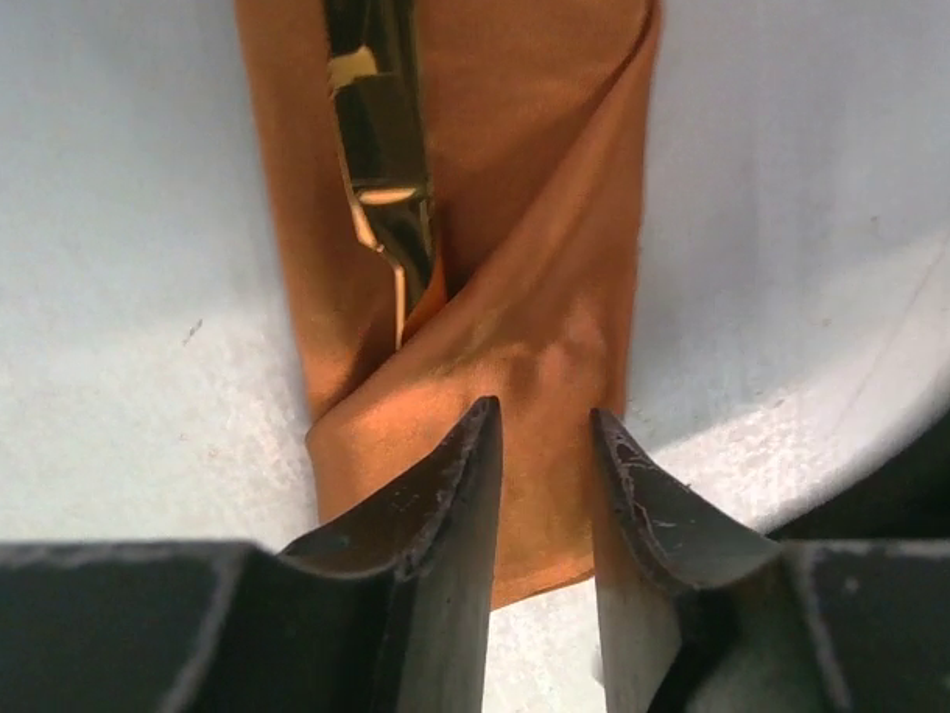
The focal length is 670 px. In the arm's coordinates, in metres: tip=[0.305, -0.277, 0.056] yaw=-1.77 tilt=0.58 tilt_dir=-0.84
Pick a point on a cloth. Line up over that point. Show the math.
Cloth: at (538, 35)
Going straight down, the gripper lands at: (503, 370)
Offset right in the image ≈ 0.014 m
Offset up in the image ≈ 0.078 m
Image right, in the arm's axes = (cos(yaw), sin(yaw)) = (cos(-1.77), sin(-1.77)) = (-0.198, -0.980)
Image up, in the arm's axes = (-sin(yaw), cos(yaw)) = (0.980, -0.198)
Move = offset right × image right + offset up × image up = 0.014 × (-0.198, -0.980) + 0.078 × (0.980, -0.198) = (0.074, -0.029) m
New position = tip + move = (0.305, -0.277) + (0.074, -0.029) = (0.379, -0.306) m
Length of the move = √(0.074² + (-0.029)²) = 0.079 m
Lined up already (within 0.02 m)? 0.079 ≥ 0.02, so no
